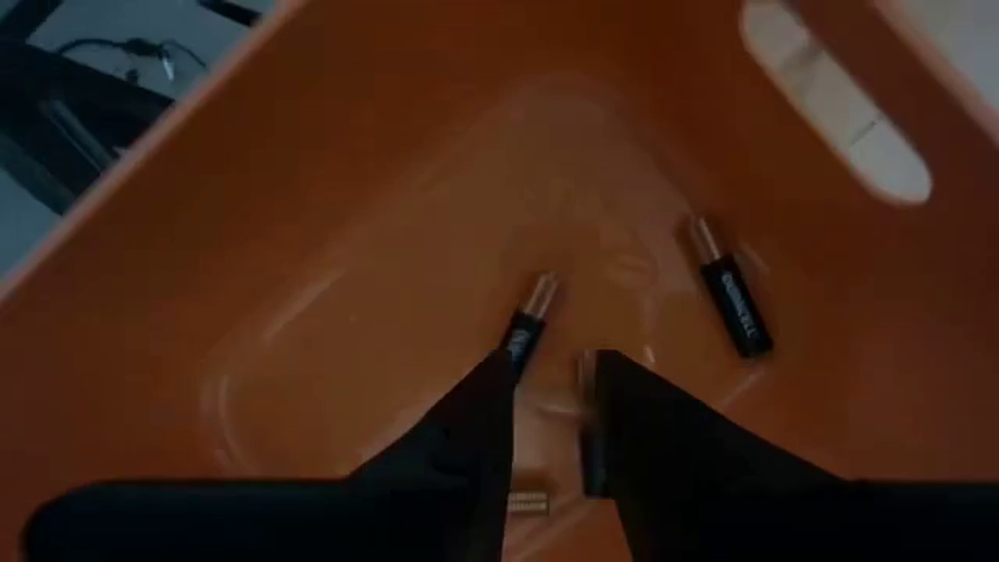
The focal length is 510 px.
How would the gripper need to translate, in its own coordinates, for its tips to touch the small dark battery @ (734, 302)?
57 mm to the right; 1 mm up; 39 mm forward
Could you tell me how far to the left or right the thin battery @ (525, 328) is from the fingers?
4 mm to the left
Project the fingertip-to-thin battery @ (525, 328) vector onto the approach axis: how long is it?
43 mm
